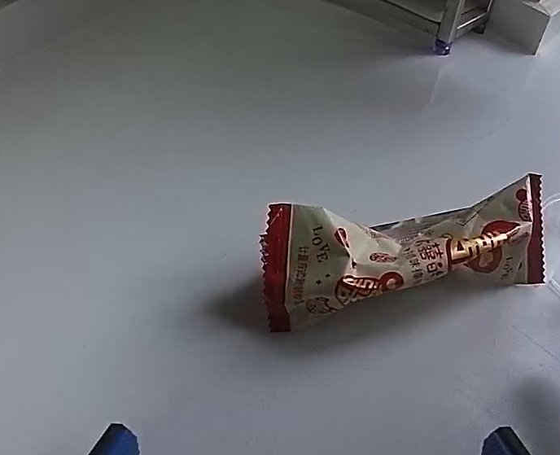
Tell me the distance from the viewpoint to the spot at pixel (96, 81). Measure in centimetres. 28.2
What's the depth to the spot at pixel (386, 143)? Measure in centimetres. 25.4
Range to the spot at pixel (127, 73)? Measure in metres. 0.289
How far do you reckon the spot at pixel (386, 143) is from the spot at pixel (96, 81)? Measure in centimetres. 17.5
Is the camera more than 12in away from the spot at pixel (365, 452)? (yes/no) No
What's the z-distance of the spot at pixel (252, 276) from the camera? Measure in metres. 0.193
